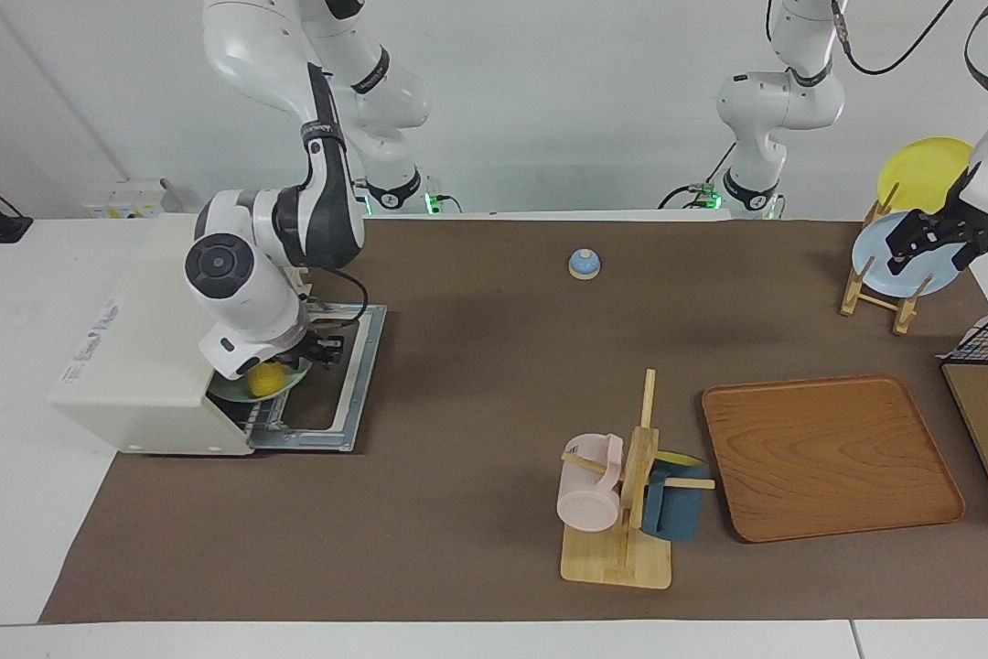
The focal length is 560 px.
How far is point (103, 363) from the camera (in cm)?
77.1
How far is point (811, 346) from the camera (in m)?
1.056
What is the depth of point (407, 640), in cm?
76.8
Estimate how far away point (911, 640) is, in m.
0.778
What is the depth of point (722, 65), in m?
1.620
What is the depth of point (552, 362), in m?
1.028
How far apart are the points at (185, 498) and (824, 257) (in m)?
1.247
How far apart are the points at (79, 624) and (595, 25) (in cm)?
160.7
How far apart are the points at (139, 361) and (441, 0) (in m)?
1.150
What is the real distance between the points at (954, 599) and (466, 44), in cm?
161.3
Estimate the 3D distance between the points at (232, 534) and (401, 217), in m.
0.698
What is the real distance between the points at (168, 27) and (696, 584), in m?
1.818
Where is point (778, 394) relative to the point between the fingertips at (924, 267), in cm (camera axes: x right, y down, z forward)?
-10.8, 19.6, 23.6
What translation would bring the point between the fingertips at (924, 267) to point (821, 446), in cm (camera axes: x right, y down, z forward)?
-5.7, 27.7, 18.3
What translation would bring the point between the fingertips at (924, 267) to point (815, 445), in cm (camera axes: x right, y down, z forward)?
-6.6, 27.6, 18.3
